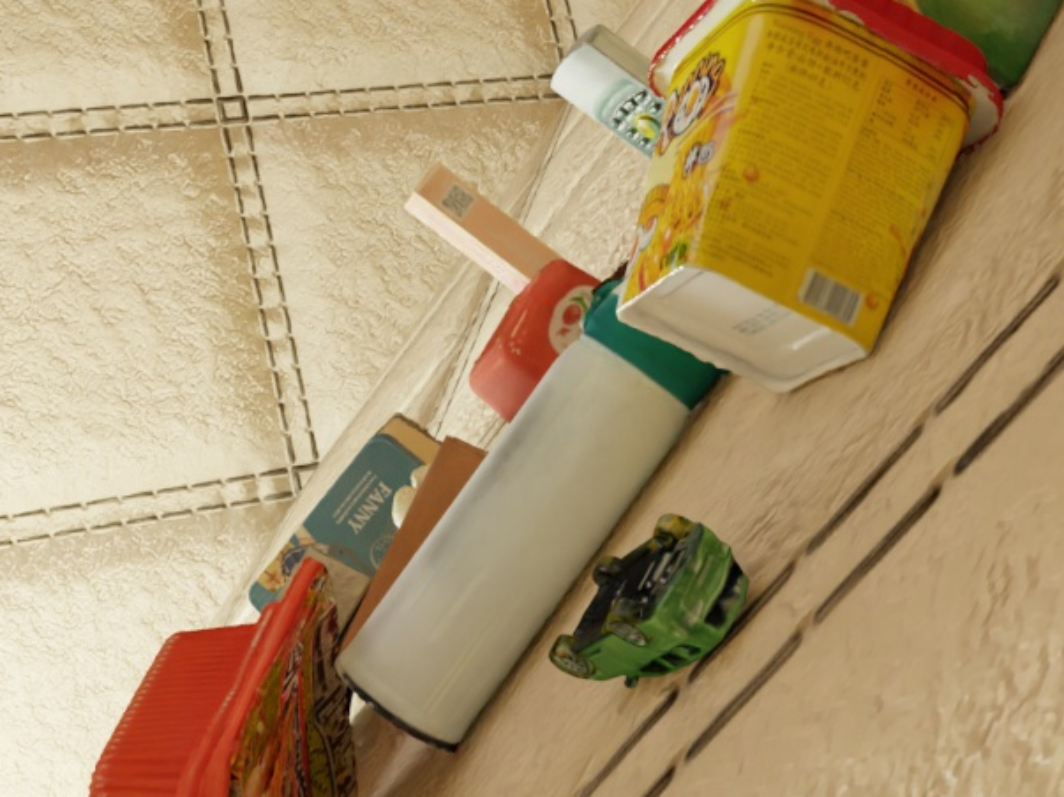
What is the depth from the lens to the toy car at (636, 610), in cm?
53.3
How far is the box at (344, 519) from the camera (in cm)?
109.4
